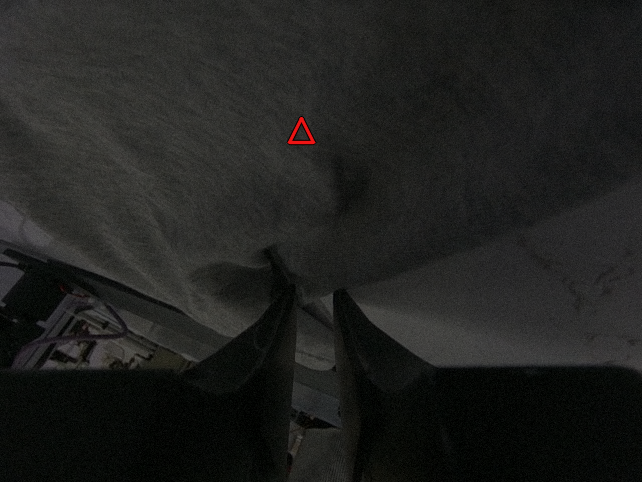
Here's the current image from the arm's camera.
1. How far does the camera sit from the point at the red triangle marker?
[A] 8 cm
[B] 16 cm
A
